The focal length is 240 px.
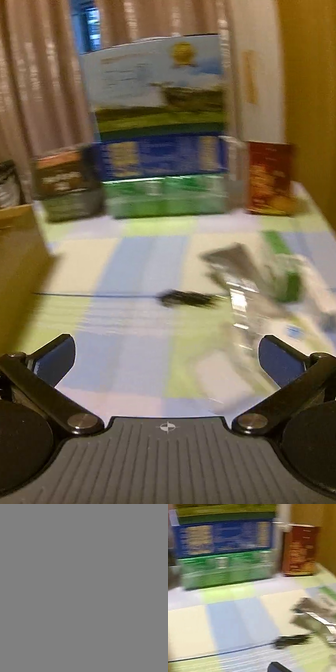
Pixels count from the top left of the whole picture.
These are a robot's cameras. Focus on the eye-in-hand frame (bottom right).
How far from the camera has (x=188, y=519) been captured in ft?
1.832

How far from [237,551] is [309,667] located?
1.197 ft

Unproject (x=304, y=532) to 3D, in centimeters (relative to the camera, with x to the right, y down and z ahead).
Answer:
(15.5, -15.7, 66.0)

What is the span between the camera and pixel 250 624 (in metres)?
0.537

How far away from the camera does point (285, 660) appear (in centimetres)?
45.0

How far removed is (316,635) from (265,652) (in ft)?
0.432

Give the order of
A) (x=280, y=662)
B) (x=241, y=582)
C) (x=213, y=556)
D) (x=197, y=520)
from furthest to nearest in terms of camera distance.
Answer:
1. (x=241, y=582)
2. (x=213, y=556)
3. (x=197, y=520)
4. (x=280, y=662)

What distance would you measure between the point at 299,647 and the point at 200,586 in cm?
32.3

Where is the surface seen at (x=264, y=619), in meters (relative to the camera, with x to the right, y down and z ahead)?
(0.030, 0.073, 0.556)

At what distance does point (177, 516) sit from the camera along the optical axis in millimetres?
546

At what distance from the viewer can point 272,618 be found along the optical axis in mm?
561

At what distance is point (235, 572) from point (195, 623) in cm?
20.3

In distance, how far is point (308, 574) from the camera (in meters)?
0.749

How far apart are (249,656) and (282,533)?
39.8cm

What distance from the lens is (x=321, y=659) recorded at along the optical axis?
17.83 inches

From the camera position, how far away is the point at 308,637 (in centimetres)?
50.7

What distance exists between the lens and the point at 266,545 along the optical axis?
2.203ft

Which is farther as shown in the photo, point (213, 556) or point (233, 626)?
point (213, 556)

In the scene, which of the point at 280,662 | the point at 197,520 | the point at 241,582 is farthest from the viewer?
the point at 241,582

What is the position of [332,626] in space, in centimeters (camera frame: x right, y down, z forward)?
(17.0, 7.5, 46.9)

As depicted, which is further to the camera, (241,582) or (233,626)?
(241,582)

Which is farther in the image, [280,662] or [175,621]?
[175,621]

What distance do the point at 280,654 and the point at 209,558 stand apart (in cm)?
31.5
